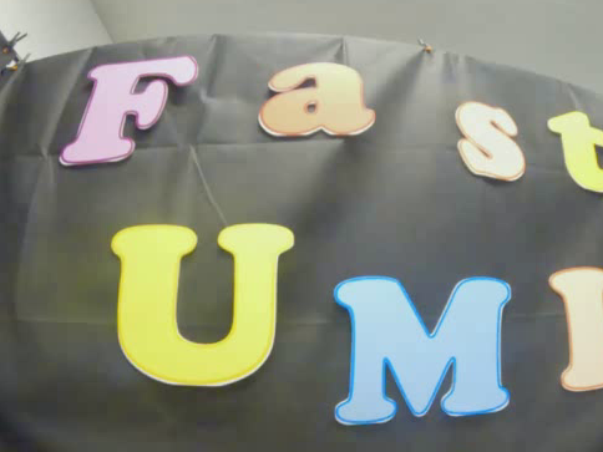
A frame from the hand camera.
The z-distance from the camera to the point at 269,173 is 33 in.
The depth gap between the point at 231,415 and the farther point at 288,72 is 14 in.
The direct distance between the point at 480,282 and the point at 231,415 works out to 22 in.
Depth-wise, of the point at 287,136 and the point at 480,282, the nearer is the point at 480,282.
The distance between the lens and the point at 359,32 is 81 in.
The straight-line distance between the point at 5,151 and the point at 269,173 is 27 in.
